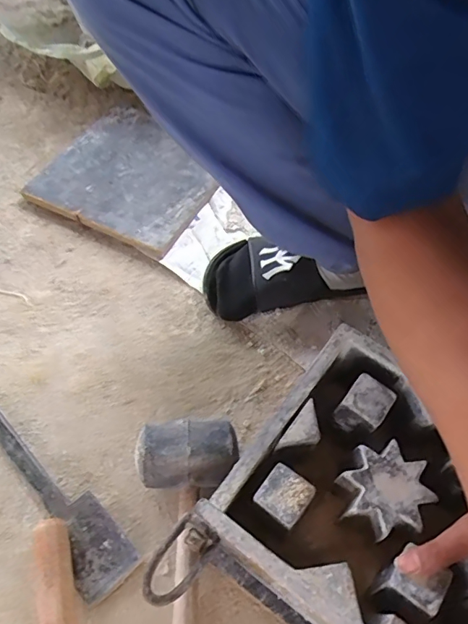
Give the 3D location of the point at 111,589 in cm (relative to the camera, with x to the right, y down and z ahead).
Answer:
(-12.0, 27.2, 44.9)

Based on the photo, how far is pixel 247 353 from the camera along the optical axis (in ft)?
1.962

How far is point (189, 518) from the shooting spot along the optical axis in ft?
1.351

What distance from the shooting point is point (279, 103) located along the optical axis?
421 mm

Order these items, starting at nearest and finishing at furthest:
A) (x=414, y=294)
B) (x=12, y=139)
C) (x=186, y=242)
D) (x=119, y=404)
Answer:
1. (x=414, y=294)
2. (x=119, y=404)
3. (x=186, y=242)
4. (x=12, y=139)

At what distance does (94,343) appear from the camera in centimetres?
59.9

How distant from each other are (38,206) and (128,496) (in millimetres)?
456

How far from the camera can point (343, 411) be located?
1.425 feet

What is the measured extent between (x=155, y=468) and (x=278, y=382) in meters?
0.191

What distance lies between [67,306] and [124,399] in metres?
0.164

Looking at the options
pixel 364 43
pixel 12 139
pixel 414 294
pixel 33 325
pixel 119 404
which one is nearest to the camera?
pixel 364 43

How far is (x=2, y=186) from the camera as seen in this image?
74.7 cm

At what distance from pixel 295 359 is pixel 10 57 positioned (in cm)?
82.9

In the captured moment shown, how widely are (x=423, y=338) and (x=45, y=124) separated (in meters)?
0.791

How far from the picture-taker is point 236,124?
0.439 metres

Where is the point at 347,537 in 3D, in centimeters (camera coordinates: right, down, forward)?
(10.4, 20.7, 41.7)

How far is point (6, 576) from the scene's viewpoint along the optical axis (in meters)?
0.459

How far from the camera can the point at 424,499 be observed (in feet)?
1.242

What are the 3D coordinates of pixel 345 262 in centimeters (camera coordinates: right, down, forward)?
(12.9, -5.7, 54.2)

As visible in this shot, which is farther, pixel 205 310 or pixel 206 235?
pixel 206 235

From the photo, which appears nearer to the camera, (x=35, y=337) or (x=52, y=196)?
(x=35, y=337)

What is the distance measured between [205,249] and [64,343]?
0.232 m

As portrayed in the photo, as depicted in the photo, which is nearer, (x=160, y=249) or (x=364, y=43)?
(x=364, y=43)
